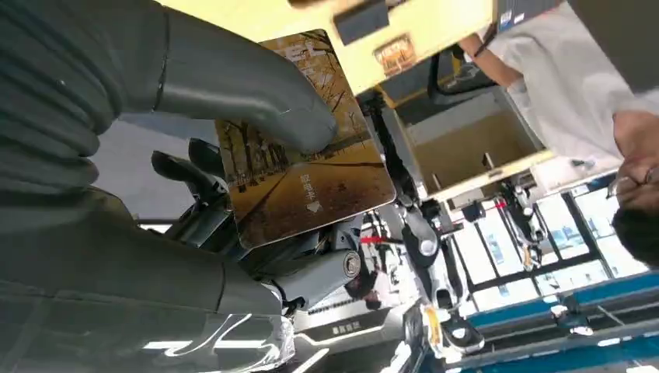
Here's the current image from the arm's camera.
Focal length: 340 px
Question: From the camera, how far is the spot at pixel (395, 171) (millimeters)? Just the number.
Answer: 2092

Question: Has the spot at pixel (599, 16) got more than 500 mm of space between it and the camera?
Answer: No

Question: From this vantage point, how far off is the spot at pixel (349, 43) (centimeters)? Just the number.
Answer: 47.3

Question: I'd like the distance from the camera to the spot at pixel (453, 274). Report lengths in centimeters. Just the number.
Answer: 185.1

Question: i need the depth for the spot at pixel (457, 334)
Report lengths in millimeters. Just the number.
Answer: 1977

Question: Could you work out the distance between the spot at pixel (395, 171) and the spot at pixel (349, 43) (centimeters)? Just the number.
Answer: 166.7

